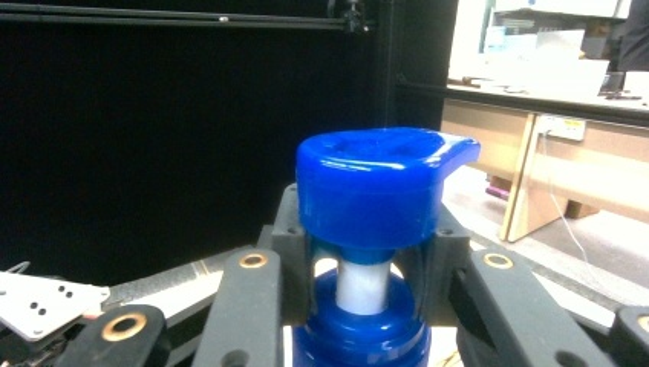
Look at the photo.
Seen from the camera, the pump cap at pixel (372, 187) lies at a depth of 2.6 inches.
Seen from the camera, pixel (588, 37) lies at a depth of 162.7 inches.
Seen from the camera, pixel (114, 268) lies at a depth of 44.6 inches.
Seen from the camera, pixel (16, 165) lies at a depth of 34.9 inches.
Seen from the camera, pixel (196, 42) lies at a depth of 40.8 inches.
